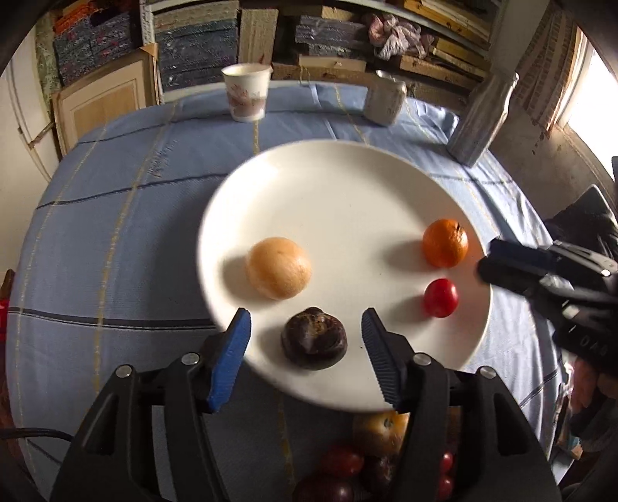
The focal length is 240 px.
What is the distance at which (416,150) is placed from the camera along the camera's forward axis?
32.6cm

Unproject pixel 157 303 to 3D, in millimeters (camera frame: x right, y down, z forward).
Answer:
(-121, 40, 164)

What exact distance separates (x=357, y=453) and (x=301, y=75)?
128.9 cm

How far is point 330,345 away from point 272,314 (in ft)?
0.159

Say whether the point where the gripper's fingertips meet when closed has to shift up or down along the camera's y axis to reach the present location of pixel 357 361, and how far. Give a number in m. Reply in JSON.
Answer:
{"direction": "down", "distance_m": 0.039}

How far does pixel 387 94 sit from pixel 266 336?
14.90 inches

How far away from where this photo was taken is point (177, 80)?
0.793 metres

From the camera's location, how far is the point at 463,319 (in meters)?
0.164

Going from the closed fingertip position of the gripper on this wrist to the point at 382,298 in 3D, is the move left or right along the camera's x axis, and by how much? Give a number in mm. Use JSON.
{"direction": "right", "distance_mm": 62}

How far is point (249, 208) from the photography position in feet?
0.660

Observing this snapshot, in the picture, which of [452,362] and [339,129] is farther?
[339,129]

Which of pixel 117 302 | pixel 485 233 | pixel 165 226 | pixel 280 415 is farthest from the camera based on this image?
pixel 485 233

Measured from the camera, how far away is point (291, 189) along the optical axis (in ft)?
0.741

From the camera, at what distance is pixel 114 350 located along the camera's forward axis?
136 mm

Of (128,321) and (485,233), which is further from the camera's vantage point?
(485,233)

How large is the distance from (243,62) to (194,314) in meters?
1.193

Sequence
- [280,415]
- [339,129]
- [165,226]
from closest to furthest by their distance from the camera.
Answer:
[280,415]
[165,226]
[339,129]

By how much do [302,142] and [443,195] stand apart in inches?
6.46

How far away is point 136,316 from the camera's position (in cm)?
15.5

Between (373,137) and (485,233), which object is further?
(373,137)

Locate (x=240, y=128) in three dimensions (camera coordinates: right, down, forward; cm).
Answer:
(-9.5, -18.6, 30.4)

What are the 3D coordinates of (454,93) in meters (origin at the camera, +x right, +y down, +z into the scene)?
(0.904, -0.981, 0.981)

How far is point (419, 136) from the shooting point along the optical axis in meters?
0.358

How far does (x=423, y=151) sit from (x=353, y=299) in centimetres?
30.0

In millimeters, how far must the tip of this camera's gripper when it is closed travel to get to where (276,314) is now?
39

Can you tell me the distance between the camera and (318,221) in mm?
214

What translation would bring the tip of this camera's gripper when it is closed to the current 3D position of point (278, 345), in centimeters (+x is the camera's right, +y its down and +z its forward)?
(-1.8, 2.4, 1.5)
